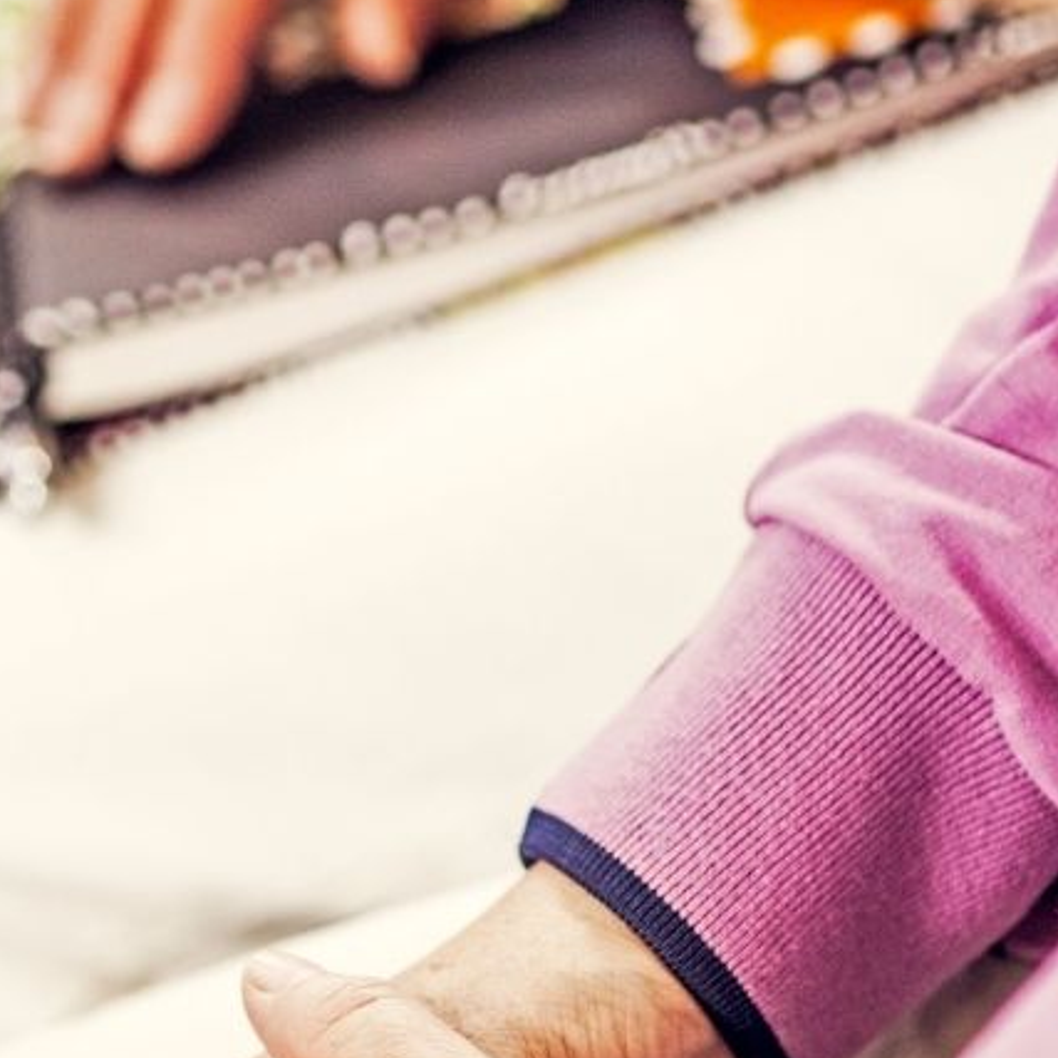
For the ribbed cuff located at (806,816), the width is 4 inches.
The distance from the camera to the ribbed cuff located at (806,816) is 35 inches.
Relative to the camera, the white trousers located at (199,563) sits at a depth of 42 inches.
